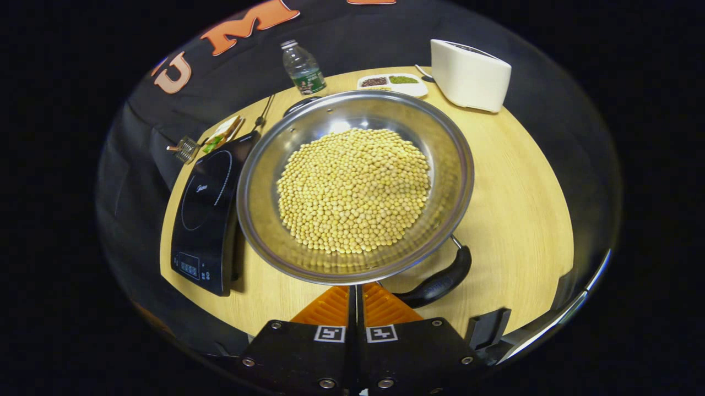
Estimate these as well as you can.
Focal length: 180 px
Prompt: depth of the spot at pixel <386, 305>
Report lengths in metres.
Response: 0.096 m

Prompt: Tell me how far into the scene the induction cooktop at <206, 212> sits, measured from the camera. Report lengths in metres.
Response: 0.246 m

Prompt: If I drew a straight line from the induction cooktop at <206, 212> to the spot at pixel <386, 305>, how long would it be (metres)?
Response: 0.317 m

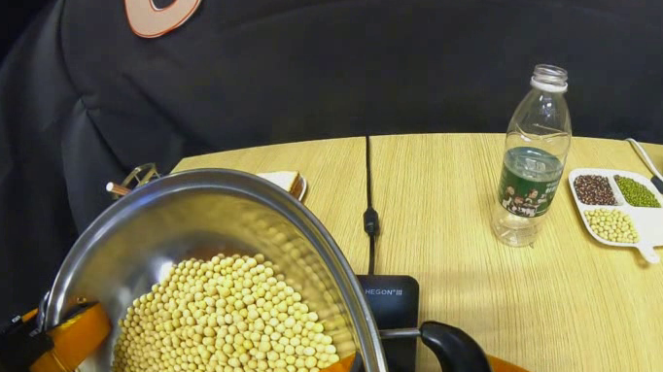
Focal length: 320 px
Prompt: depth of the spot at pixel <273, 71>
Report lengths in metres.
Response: 0.576 m

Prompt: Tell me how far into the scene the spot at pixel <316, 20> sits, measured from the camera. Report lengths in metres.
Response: 0.493 m

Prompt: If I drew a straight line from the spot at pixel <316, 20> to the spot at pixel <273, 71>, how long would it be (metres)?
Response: 0.136 m

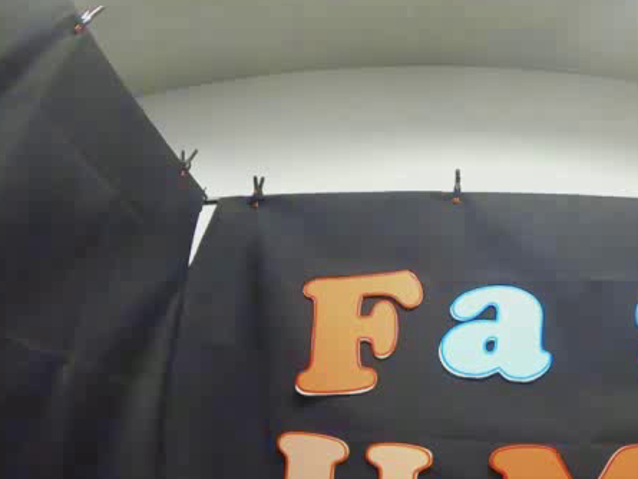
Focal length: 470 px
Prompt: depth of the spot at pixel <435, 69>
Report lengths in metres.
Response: 2.220 m

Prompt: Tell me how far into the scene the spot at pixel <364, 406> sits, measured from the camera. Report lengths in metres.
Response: 0.799 m

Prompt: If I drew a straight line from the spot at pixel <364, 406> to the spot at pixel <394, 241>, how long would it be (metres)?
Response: 0.432 m

